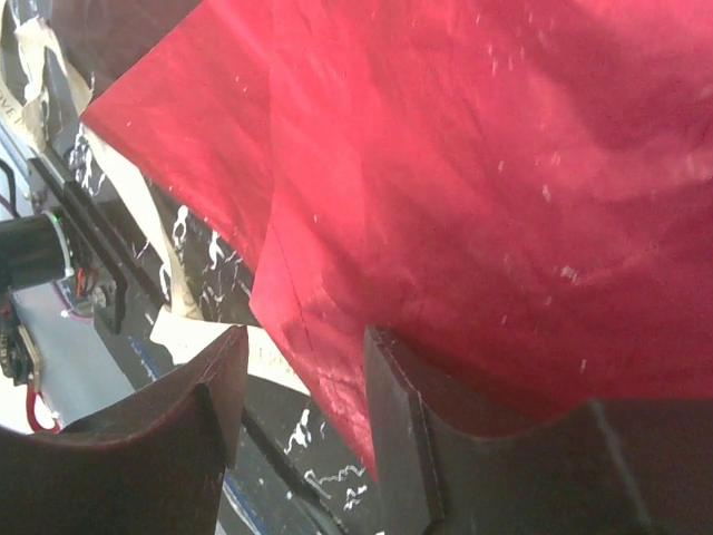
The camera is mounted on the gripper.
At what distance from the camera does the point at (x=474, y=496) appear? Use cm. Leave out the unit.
5.6
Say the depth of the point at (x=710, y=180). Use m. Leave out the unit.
0.086
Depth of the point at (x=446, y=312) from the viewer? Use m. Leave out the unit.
0.131
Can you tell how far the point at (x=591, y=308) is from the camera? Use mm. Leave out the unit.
105
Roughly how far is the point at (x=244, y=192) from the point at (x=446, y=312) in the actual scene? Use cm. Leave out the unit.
11.4
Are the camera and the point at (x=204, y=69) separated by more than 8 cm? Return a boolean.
True
